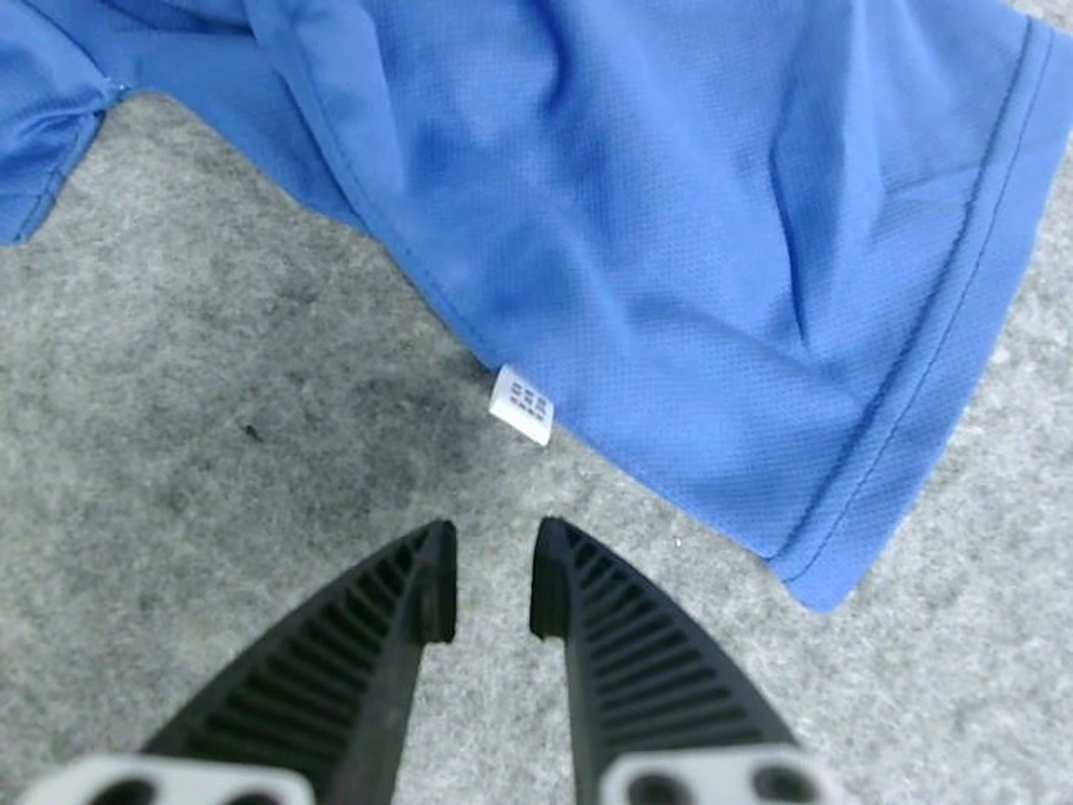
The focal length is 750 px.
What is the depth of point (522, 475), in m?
0.174
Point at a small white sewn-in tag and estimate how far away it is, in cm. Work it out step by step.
Pixel: (523, 405)
Edges: (493, 386), (553, 424)
Size in pixels = √((553 − 493)² + (424 − 386)²) = 71 px
Physical size ≈ 1.6 cm
Depth = focal length × physical size ÷ size in pixels = 750 × 1.6 ÷ 71 = 16.9 cm
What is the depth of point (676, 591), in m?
0.172
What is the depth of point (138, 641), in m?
0.155
